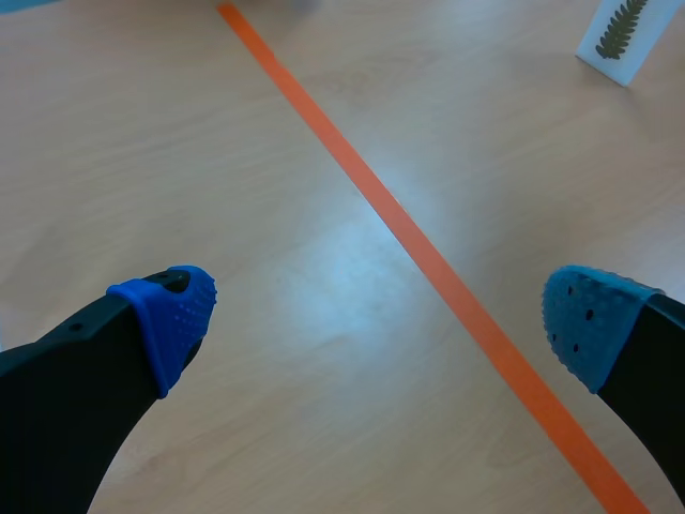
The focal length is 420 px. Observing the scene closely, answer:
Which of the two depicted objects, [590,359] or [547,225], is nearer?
[590,359]

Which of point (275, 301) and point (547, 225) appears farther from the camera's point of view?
point (547, 225)

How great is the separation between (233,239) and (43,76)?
267 mm

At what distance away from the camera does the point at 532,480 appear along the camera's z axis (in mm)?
227

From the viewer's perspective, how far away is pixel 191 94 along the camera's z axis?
37.3cm

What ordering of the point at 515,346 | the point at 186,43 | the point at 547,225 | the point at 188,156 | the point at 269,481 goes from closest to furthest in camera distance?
the point at 269,481, the point at 515,346, the point at 547,225, the point at 188,156, the point at 186,43

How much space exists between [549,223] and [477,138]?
93 mm

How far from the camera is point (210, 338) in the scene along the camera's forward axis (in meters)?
0.27

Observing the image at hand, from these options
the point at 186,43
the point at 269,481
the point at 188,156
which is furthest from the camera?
the point at 186,43

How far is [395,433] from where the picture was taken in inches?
9.39

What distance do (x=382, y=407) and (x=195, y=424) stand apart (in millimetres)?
108

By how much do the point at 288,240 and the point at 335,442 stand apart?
138mm

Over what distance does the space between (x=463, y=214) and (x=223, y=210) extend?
0.585 feet

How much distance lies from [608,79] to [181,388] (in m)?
0.44

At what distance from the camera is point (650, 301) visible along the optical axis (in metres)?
0.08

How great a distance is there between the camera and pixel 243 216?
31.0 cm

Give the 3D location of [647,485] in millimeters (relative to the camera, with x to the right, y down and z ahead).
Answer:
(163, 120, 226)

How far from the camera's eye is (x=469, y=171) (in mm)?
330

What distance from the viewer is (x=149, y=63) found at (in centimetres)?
39.4

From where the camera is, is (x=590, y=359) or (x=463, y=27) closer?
(x=590, y=359)

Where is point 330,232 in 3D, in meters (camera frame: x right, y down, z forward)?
(-0.011, -0.023, 0.303)

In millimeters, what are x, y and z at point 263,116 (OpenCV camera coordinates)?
(-70, -128, 359)

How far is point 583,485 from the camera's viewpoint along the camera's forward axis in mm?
226
